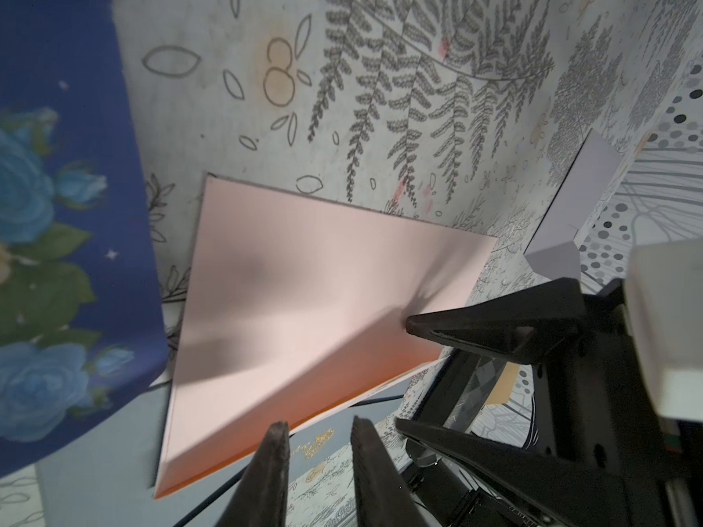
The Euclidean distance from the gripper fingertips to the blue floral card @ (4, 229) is 0.090 m.
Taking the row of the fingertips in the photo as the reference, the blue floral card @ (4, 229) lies above it.
